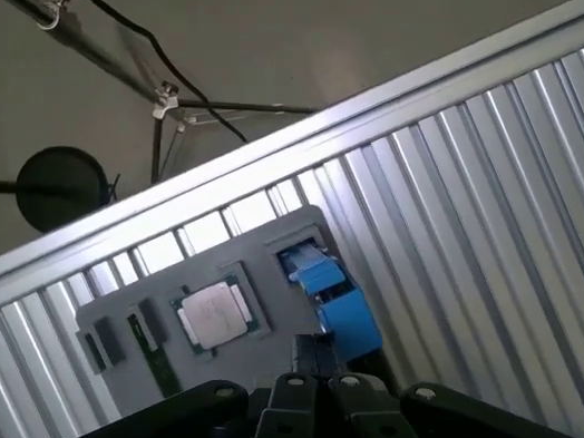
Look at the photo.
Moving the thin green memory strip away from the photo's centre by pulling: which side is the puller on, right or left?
Left.
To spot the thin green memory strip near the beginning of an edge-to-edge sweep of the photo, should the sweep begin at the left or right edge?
Left.
